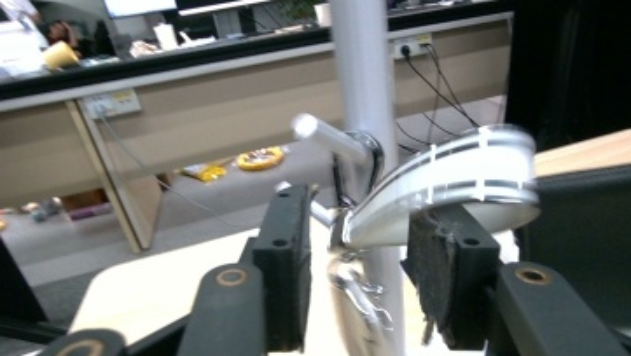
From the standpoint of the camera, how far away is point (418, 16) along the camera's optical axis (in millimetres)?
1470

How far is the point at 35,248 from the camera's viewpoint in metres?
1.783

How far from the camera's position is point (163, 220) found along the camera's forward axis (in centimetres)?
186.0

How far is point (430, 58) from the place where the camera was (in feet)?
5.453

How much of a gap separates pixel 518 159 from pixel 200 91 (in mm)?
1471

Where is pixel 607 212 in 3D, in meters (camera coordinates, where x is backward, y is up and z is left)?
(-0.204, -0.019, -0.164)

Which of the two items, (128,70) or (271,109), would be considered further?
(271,109)

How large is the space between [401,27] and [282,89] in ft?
1.731

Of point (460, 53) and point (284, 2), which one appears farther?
point (284, 2)

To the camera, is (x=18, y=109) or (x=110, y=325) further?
(x=18, y=109)

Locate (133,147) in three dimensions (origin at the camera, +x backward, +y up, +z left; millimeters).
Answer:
(-1470, 116, 690)

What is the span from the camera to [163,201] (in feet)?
6.745

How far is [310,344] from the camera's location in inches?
11.88

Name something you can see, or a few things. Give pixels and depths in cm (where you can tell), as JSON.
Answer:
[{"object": "silver lever knob", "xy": [327, 135]}, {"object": "pole", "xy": [362, 58], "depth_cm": 14.2}]

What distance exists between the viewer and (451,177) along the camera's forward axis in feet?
0.315

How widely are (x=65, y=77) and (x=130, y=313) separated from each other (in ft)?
3.734

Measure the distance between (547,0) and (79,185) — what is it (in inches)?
70.97

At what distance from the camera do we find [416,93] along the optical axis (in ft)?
5.692
